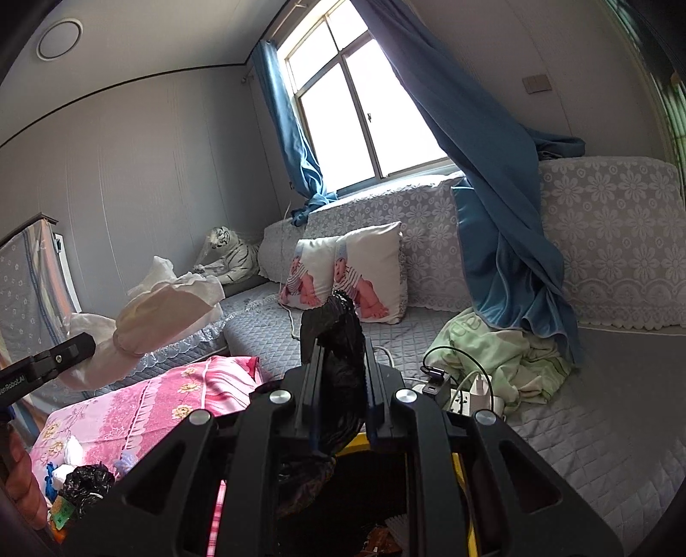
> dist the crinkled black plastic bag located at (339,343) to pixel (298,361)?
71.6 cm
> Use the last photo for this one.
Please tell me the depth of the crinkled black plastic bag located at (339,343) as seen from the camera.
11.3 cm
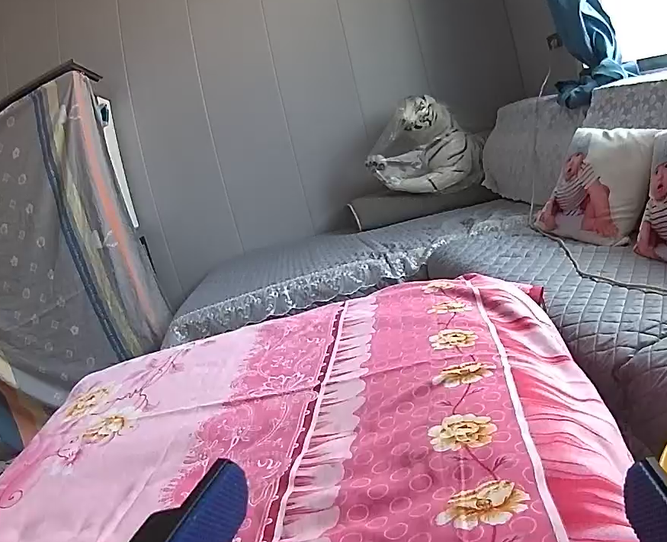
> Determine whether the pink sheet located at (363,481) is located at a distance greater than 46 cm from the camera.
no
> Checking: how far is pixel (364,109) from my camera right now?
242.2 cm
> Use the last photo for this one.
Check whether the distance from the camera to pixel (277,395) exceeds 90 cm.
no
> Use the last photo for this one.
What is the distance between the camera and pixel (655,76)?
116.0 cm
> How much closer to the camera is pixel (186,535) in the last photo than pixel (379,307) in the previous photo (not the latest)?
86.8 cm
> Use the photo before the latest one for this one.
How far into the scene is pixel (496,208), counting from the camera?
61.8 cm
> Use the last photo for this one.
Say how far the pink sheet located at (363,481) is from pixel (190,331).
134.8 cm
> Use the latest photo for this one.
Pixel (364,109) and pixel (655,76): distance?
153.3 cm
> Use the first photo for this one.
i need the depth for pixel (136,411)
39.3 cm
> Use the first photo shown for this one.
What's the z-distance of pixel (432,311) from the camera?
92.7 cm
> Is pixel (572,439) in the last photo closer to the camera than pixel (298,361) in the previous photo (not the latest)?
yes
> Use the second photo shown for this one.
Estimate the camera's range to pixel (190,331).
155.2 cm
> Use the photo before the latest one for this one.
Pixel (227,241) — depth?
209.7 cm
